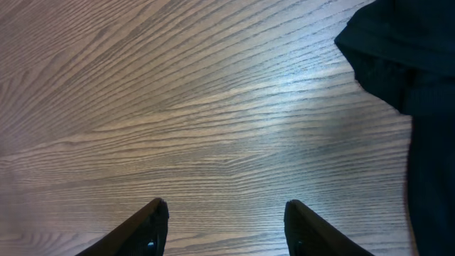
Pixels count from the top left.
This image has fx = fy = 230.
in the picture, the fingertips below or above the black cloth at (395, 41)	below
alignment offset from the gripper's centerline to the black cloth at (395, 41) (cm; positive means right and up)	12.3, 5.9
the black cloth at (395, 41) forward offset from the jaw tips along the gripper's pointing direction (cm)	10.6
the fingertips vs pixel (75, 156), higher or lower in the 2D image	lower
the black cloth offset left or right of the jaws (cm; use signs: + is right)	12.3
